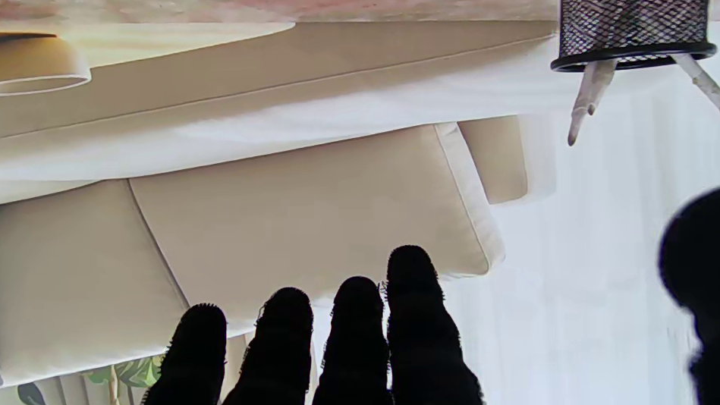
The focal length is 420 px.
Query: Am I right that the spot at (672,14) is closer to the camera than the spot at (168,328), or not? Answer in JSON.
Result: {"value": true}
